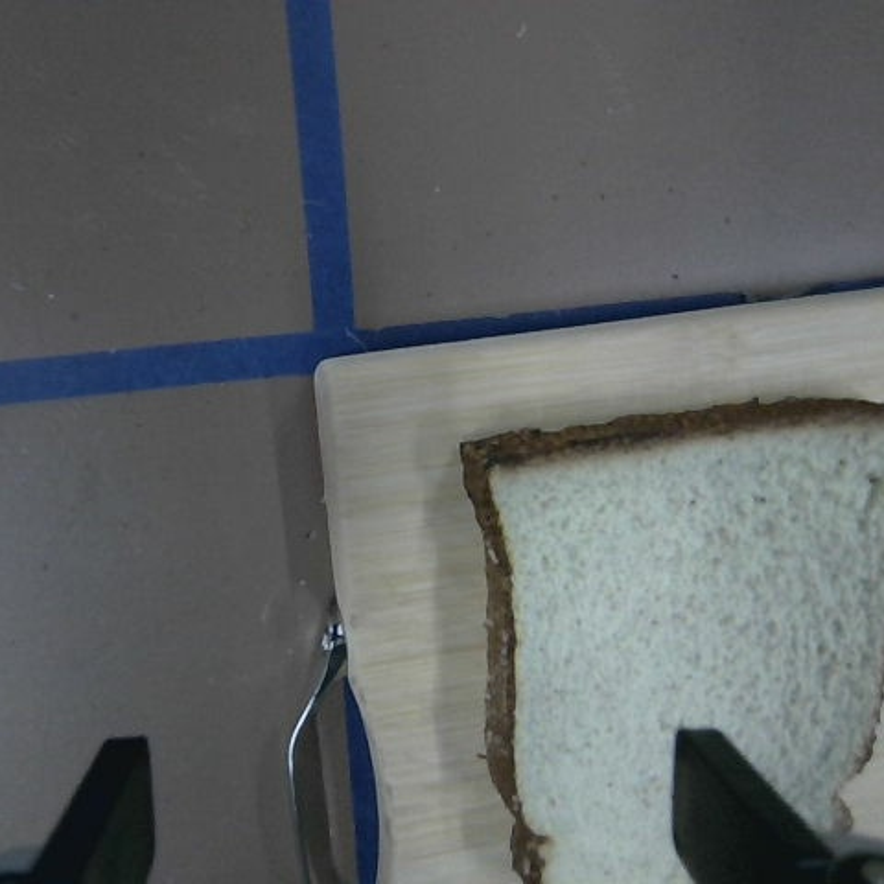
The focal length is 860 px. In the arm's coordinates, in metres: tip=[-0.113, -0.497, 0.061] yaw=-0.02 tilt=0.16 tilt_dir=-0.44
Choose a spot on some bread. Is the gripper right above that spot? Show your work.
Bread: pixel (693, 566)
Going straight down, the gripper lands at: (357, 634)
Gap right in the picture ≈ 0.078 m
Gap up in the picture ≈ 0.019 m
Picture right, in the arm's axes = (cos(yaw), sin(yaw)) = (cos(-0.02), sin(-0.02)) = (1.000, -0.020)
Picture up, in the arm's axes = (-sin(yaw), cos(yaw)) = (0.020, 1.000)
Move = gap right · picture right + gap up · picture up = 0.078 · (1.000, -0.020) + 0.019 · (0.020, 1.000) = (0.078, 0.017) m
Target = tip + move = (-0.113, -0.497) + (0.078, 0.017) = (-0.035, -0.480) m
Length of the move = √(0.078² + 0.017²) = 0.080 m
Lined up (within 0.02 m)? 0.080 ≥ 0.02, so no
